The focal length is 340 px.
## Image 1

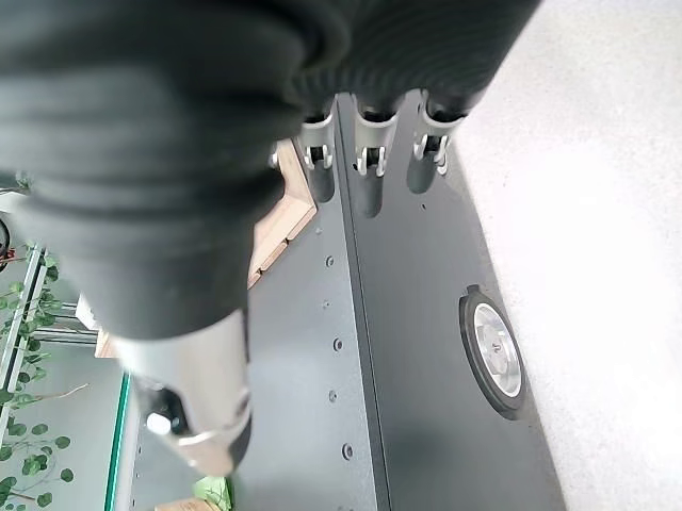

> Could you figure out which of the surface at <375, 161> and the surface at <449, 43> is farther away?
surface at <375, 161>
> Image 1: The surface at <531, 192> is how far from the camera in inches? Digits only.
22.4
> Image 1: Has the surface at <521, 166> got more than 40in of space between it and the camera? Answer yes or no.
No
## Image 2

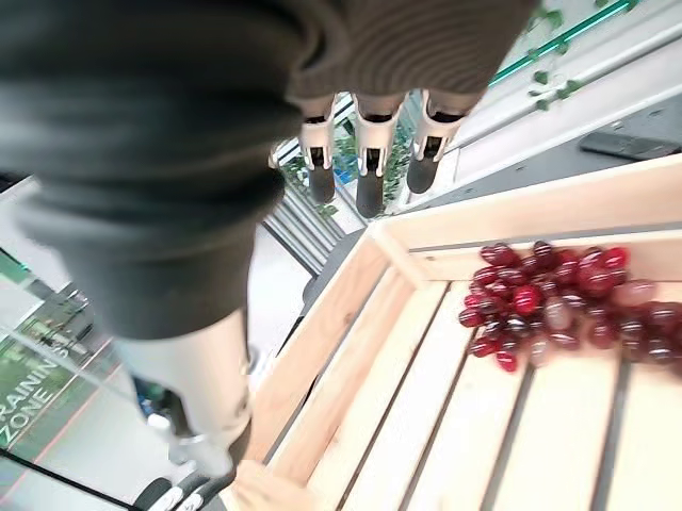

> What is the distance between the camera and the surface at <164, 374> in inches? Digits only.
2.7
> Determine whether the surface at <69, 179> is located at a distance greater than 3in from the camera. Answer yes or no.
No
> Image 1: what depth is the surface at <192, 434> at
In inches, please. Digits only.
3.0
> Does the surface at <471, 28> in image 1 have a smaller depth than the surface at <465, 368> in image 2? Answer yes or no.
Yes
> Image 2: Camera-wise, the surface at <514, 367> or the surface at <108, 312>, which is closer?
surface at <108, 312>
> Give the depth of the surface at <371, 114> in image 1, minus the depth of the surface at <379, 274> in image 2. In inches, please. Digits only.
-11.8
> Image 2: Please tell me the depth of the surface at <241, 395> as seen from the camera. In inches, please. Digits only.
3.3
